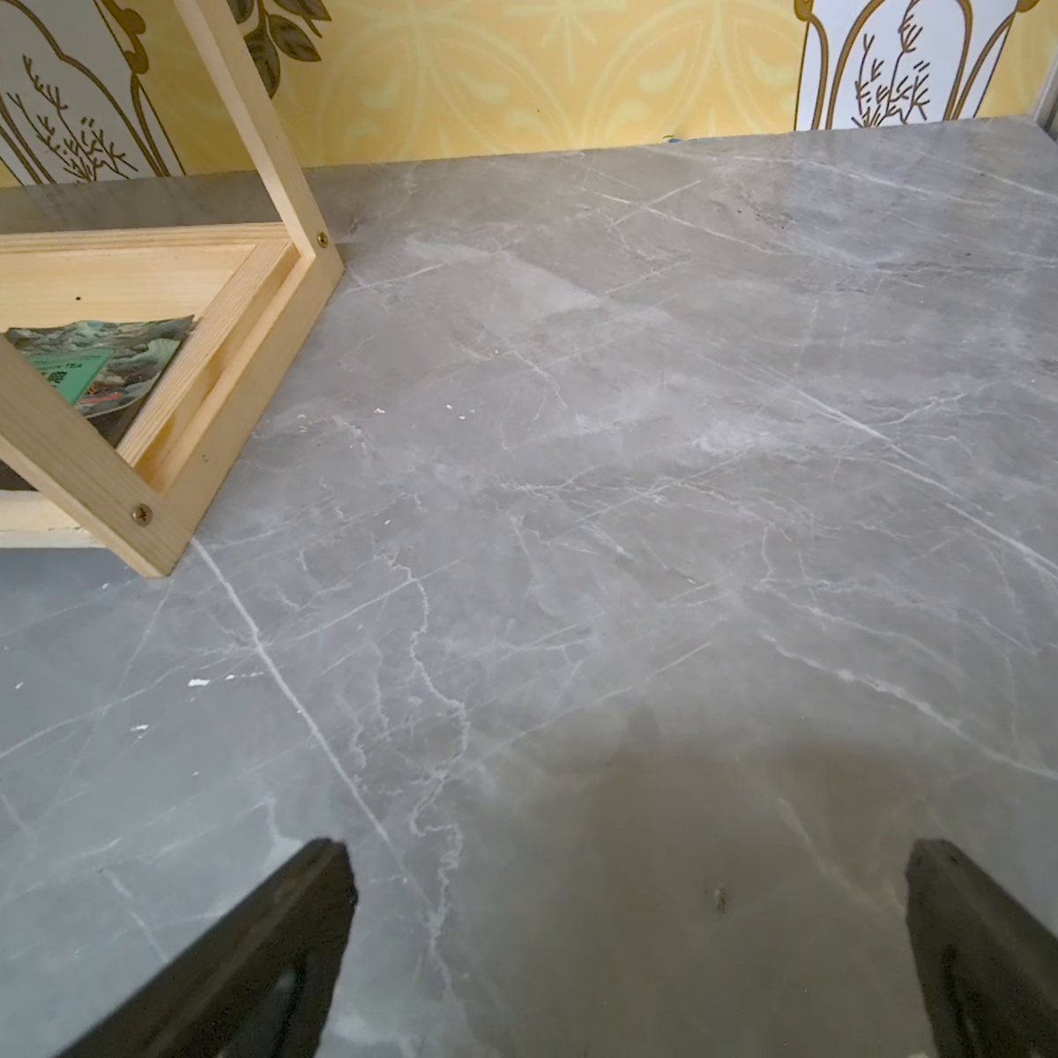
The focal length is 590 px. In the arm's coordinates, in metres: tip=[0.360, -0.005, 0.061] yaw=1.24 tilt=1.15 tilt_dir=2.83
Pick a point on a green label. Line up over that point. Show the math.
Green label: at (73, 368)
Going straight down, the gripper lands at: (633, 928)
Gap right in the image ≈ -0.218 m
Gap up in the image ≈ 0.172 m
Image right, in the arm's axes = (cos(yaw), sin(yaw)) = (cos(1.24), sin(1.24)) = (0.325, 0.946)
Image up, in the arm's axes = (-sin(yaw), cos(yaw)) = (-0.946, 0.325)
Move = gap right · image right + gap up · image up = -0.218 · (0.325, 0.946) + 0.172 · (-0.946, 0.325) = (-0.234, -0.150) m
Goal = tip + move = (0.360, -0.005) + (-0.234, -0.150) = (0.126, -0.155) m
Distance to move = √((-0.234)² + (-0.150)²) = 0.278 m
Lined up before moving (within 0.02 m)? 0.278 ≥ 0.02, so no
